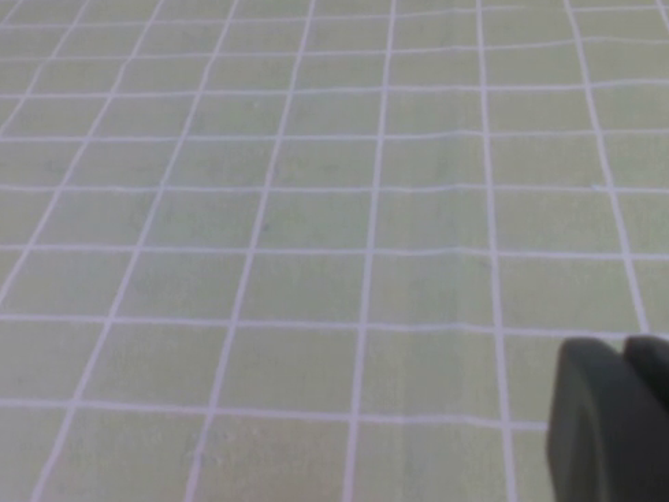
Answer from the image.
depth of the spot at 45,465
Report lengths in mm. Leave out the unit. 277
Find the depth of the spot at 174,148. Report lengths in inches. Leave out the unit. 16.4
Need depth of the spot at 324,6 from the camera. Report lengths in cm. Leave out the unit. 52.7
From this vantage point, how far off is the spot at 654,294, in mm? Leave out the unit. 318
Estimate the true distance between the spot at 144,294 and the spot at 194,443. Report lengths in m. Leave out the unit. 0.080
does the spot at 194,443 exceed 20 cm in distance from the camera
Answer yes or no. yes
